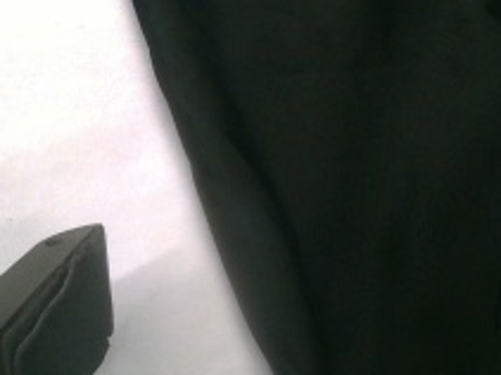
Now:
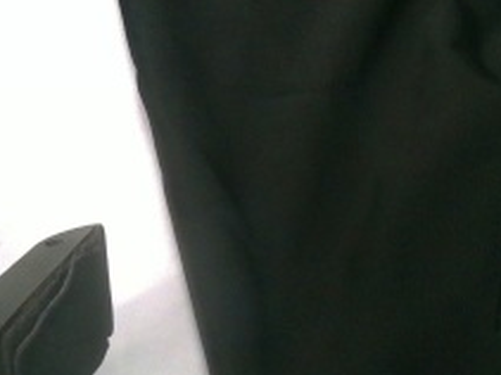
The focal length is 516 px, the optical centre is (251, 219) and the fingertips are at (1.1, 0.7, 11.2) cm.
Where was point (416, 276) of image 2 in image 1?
[459, 264]
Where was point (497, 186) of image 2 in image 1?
out of view
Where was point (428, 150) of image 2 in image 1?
[465, 127]
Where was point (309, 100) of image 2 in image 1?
[334, 77]
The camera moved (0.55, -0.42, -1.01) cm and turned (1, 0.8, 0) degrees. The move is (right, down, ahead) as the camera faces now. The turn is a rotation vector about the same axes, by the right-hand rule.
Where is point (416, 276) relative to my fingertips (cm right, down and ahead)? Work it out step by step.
Match in image 1: (459, 264)
Lens distortion: small
With the camera's turn undone = (459, 264) rotated by (-1, -0.8, 0) degrees = (451, 273)
Shift in x = 451 − 416 = 35 px
Pixels from centre = 451 − 251 = 200 px
Depth = (focal length × move right − pixels from centre × move ahead) ÷ shift = (516 × 0.55 − 200 × (-1.01)) ÷ 35 = (283.8 − (-202)) ÷ 35 = 485.8 ÷ 35 = 13.9 cm
Right of the camera = (x − centre x) × depth ÷ focal length = (416 − 251) × 13.9 ÷ 516 = 4.4 cm
Down from the camera = (y − centre y) × depth ÷ focal length = (276 − 219) × 13.9 ÷ 516 = 1.5 cm
From the fingertips = (right, down, depth) − fingertips = (4.4, 1.5, 13.9) − (1.1, 0.7, 11.2) = (3.3, 0.8, 2.7) cm
If I closed now, would that point be between the fingertips? no
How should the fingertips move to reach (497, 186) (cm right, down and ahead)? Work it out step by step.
Match in image 1: out of view, so can't triangulate
Depth ≈ 15.8 cm
Right of the camera = (x − centre x) × depth ÷ focal length = (497 − 251) × 15.8 ÷ 516 = 7.5 cm
Down from the camera = (y − centre y) × depth ÷ focal length = (186 − 219) × 15.8 ÷ 516 = -1.0 cm
From the fingertips = (right, down, depth) − fingertips = (7.5, -1.0, 15.8) − (1.1, 0.7, 11.2) = (6.4, -1.7, 4.6) cm
If I closed now, would that point be between the fingertips? no
